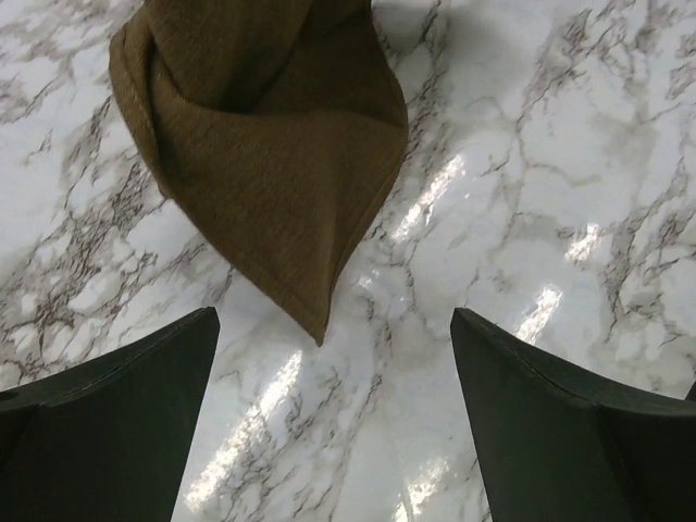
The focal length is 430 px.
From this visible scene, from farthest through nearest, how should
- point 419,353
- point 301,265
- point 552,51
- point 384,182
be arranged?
1. point 552,51
2. point 384,182
3. point 419,353
4. point 301,265

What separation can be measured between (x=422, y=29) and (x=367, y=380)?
28.6 centimetres

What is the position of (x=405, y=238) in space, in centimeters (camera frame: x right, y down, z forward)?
(3.9, -2.0, 30.9)

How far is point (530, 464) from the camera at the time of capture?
88mm

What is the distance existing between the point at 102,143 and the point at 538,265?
1.124 ft

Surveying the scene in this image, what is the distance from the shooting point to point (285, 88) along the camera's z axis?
0.306 meters

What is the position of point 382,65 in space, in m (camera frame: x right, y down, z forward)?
(0.025, -0.159, 0.336)

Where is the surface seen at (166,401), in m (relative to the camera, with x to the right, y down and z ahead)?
(-0.048, 0.035, 0.111)

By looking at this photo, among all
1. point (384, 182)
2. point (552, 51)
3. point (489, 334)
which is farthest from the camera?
point (552, 51)

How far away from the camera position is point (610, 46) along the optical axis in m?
0.347

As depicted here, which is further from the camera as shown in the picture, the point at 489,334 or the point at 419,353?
the point at 419,353

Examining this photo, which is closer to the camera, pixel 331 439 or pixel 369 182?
pixel 331 439

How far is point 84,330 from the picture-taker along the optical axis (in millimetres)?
294

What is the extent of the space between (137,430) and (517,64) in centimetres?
36.8

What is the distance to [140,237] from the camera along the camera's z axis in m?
0.310

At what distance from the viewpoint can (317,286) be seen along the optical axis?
27.4 centimetres

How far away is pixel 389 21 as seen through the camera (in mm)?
354

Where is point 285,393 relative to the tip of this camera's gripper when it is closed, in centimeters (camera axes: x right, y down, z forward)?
(-3.7, 6.6, 13.4)

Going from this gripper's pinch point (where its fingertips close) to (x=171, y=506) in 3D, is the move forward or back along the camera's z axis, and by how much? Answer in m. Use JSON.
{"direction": "back", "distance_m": 0.035}

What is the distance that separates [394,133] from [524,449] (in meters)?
0.267

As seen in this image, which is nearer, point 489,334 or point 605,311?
point 489,334

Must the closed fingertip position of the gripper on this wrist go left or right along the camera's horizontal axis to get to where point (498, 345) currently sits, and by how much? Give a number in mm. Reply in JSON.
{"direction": "right", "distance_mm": 44}

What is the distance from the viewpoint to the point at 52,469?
6.9cm

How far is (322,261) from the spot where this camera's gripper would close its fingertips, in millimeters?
128

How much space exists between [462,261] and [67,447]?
267 mm

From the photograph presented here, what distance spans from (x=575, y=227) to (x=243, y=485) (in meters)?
0.291

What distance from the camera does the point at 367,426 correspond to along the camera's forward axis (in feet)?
0.913
